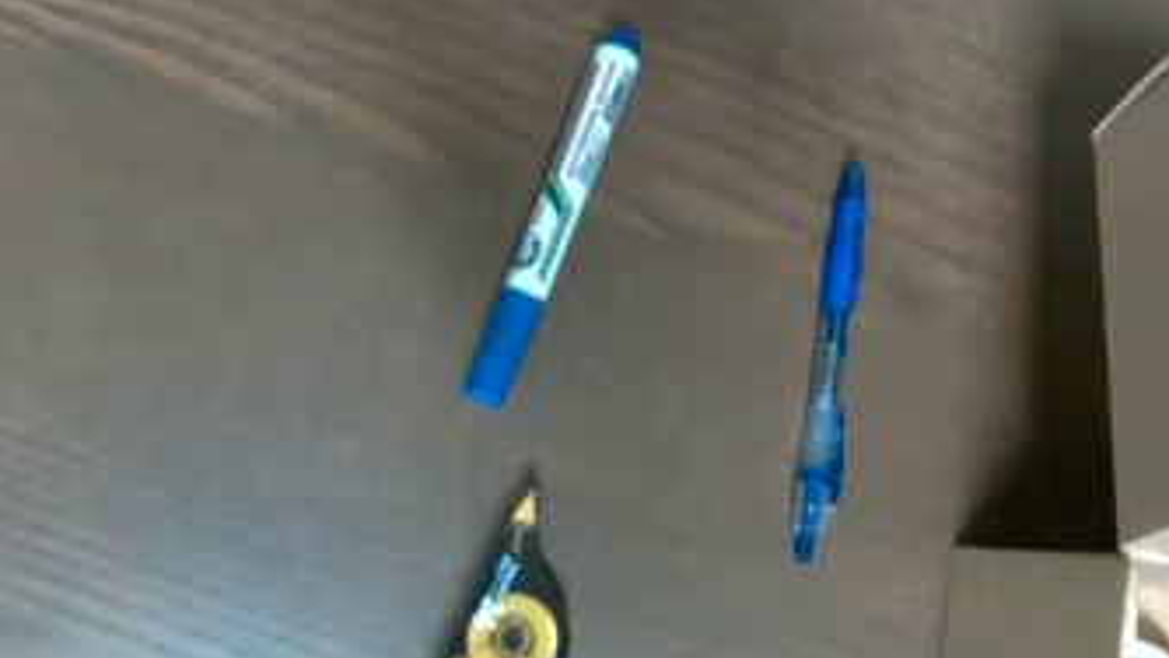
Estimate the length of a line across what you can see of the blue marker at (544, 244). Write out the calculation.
Real size ≈ 13.9 cm
Edge pixels: (484, 400), (629, 28)
Size in pixels = √((629 − 484)² + (400 − 28)²) = 399 px
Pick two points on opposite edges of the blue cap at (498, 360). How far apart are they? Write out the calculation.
Real size ≈ 3.7 cm
Edge pixels: (483, 399), (524, 295)
Size in pixels = √((524 − 483)² + (399 − 295)²) = 112 px
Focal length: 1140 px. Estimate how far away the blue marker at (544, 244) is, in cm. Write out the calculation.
Depth = focal length × real size / size in pixels = 1140 × 13.9 / 399 = 39.7 cm
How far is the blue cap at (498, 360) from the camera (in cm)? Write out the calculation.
Depth = focal length × real size / size in pixels = 1140 × 3.7 / 112 = 37.7 cm
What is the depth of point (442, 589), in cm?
37.5
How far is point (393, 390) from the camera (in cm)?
38.1
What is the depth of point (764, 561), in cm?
39.1
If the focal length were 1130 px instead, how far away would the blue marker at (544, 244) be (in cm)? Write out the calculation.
Depth = focal length × real size / size in pixels = 1130 × 13.9 / 399 = 39.4 cm
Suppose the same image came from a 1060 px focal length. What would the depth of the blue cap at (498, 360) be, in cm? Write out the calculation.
Depth = focal length × real size / size in pixels = 1060 × 3.7 / 112 = 35.0 cm
